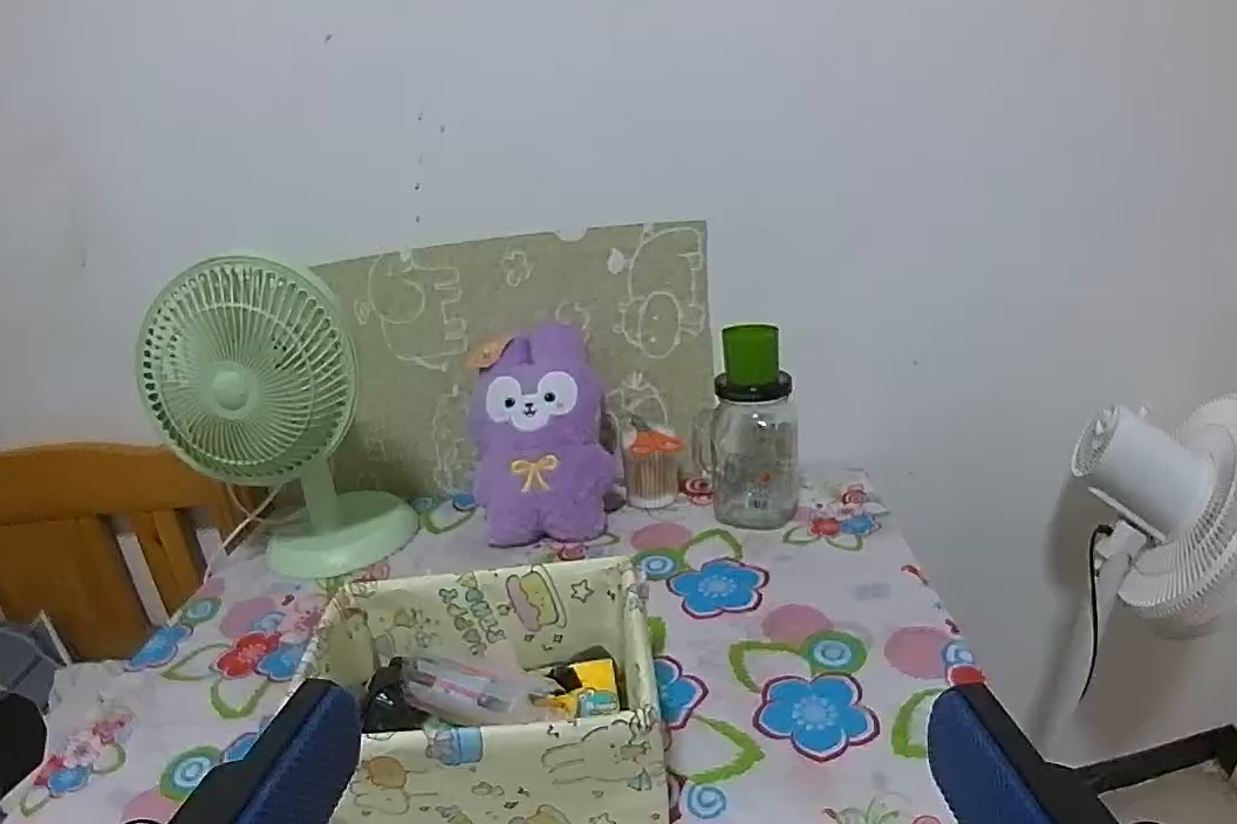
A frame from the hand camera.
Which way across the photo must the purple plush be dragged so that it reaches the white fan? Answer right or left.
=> Right.
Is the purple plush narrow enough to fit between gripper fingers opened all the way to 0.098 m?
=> No.
